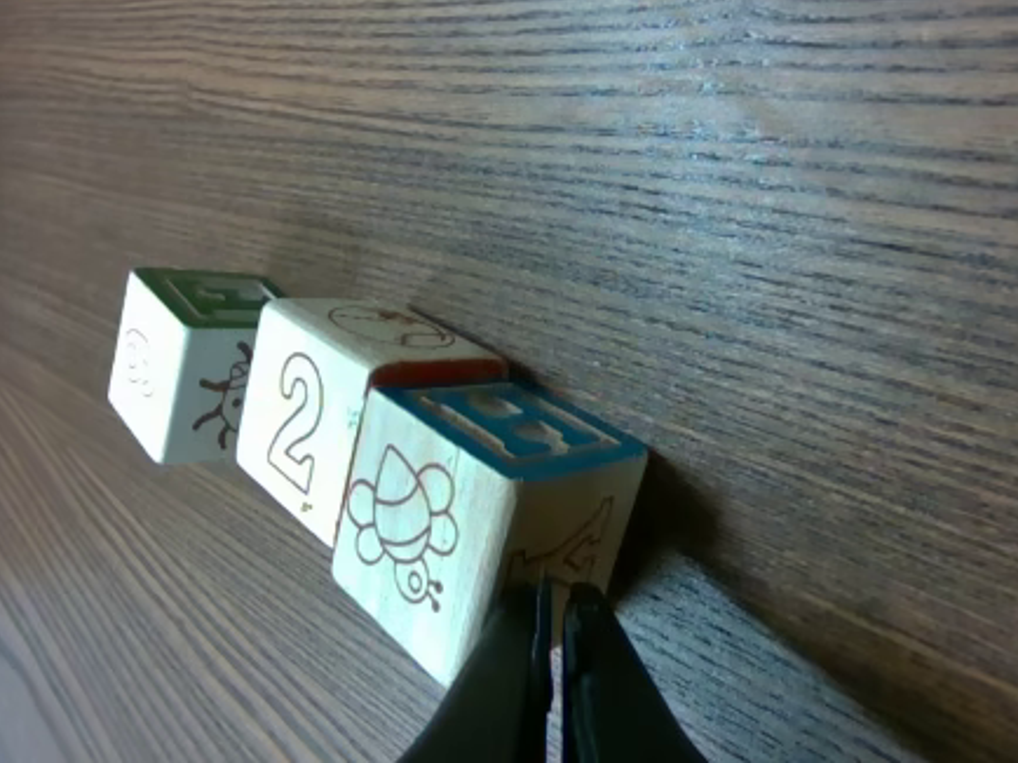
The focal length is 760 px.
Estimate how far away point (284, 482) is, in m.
0.118
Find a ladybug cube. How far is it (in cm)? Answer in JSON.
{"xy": [493, 473], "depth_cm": 9.0}
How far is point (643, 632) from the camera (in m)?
0.112
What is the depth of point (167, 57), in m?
0.208
